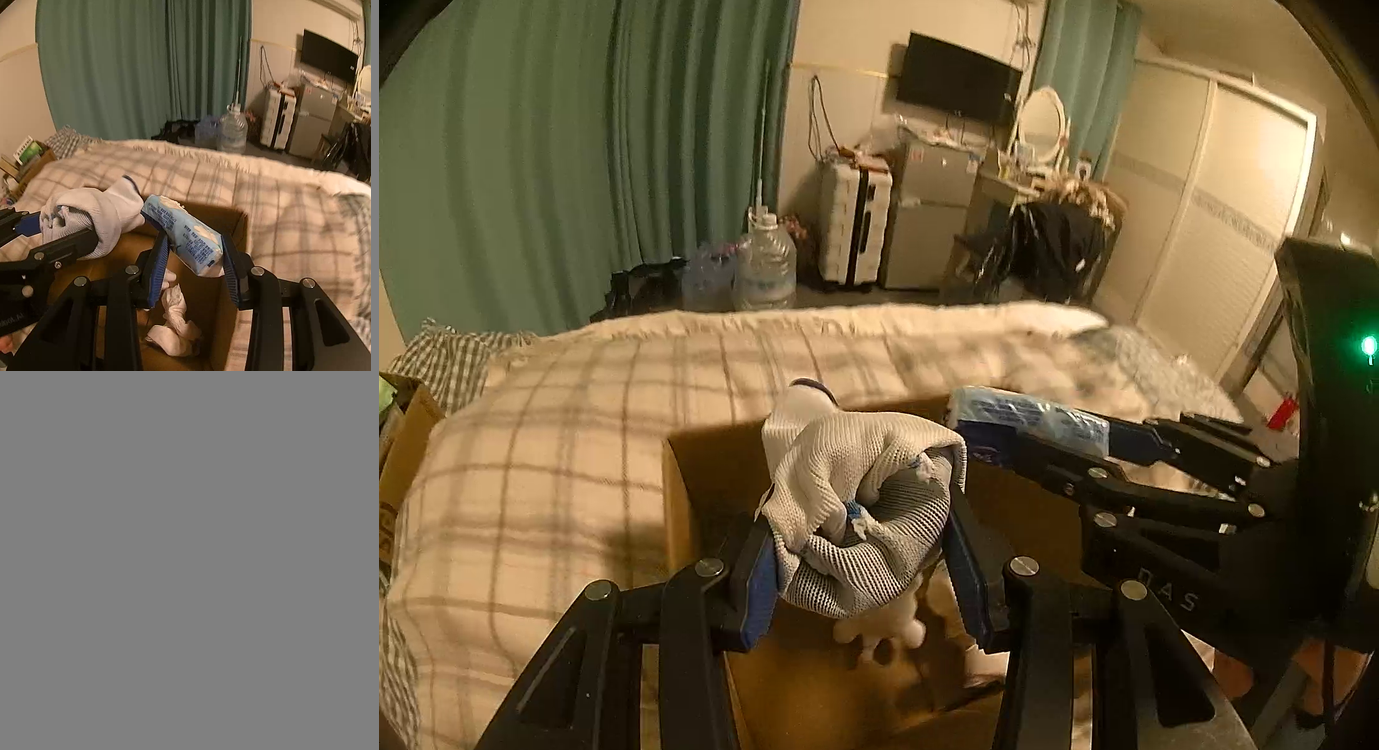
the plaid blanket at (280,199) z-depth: 29.7 centimetres.
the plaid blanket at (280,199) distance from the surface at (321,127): 167.4 centimetres.
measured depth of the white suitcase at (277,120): 144.1 centimetres.
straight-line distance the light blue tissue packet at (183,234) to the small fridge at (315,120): 186.3 centimetres.
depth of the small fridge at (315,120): 129.3 centimetres.
